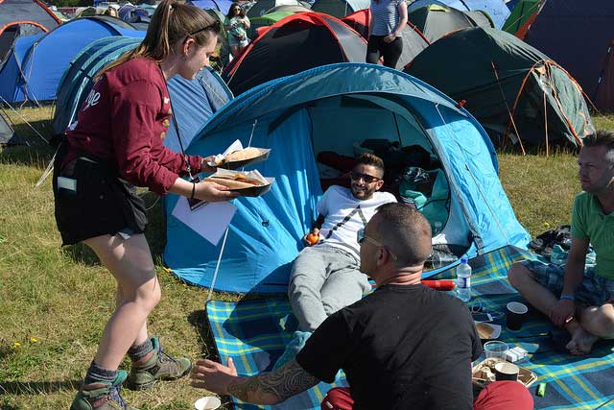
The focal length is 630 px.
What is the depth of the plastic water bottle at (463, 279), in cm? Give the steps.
Edges: (464, 256), (463, 301)
True size ≈ 29.9 cm
Size in pixels = √((464 - 463)² + (301 - 256)²) = 45 px
Distance = focal length · true size / size in pixels = 630 · 29.9 / 45 = 418.6 cm
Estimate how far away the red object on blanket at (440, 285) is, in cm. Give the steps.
Edges: (422, 284), (455, 284)
True size ≈ 22.1 cm
Size in pixels = 455 - 422 = 33 px
Distance = focal length · true size / size in pixels = 630 · 22.1 / 33 = 421.9 cm
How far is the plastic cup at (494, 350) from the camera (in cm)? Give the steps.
Edges: (483, 348), (508, 348)
True size ≈ 13.9 cm
Size in pixels = 508 - 483 = 25 px
Distance = focal length · true size / size in pixels = 630 · 13.9 / 25 = 350.3 cm
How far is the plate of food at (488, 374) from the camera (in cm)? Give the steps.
Edges: (472, 371), (536, 375)
True size ≈ 32.5 cm
Size in pixels = √((536 - 472)² + (375 - 371)²) = 64 px
Distance = focal length · true size / size in pixels = 630 · 32.5 / 64 = 319.9 cm
